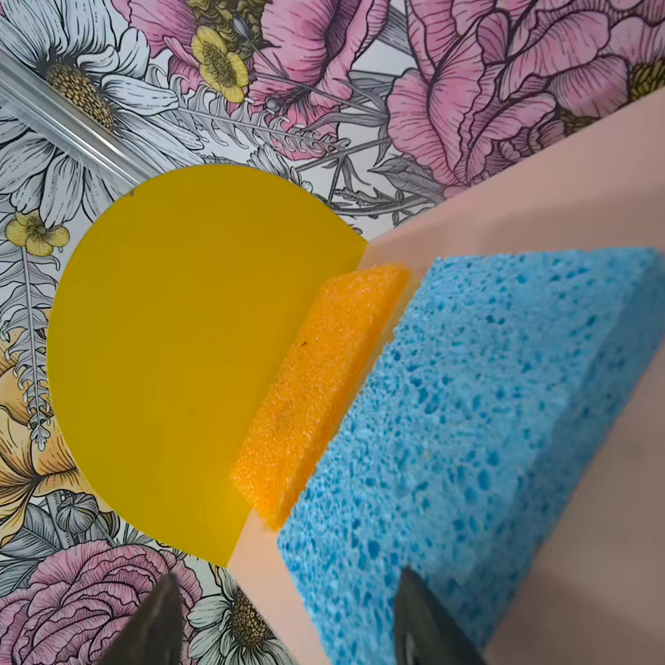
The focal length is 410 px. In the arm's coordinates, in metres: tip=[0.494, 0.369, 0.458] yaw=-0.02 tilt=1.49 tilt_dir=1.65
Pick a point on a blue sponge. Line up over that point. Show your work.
Blue sponge: pixel (473, 402)
Where the gripper would land: (362, 628)
Offset right in the image ≈ 0.051 m
Offset up in the image ≈ 0.033 m
Image right, in the arm's axes = (cos(yaw), sin(yaw)) = (cos(-0.02), sin(-0.02)) = (1.000, -0.020)
Image up, in the arm's axes = (-sin(yaw), cos(yaw)) = (0.020, 1.000)
Move = offset right * image right + offset up * image up = 0.051 * (1.000, -0.020) + 0.033 * (0.020, 1.000) = (0.052, 0.032) m
New position = tip + move = (0.494, 0.369) + (0.052, 0.032) = (0.546, 0.401) m
Distance to move = sqrt(0.052^2 + 0.032^2) = 0.061 m
Lined up before moving (within 0.02 m)? 0.061 >= 0.02, so no
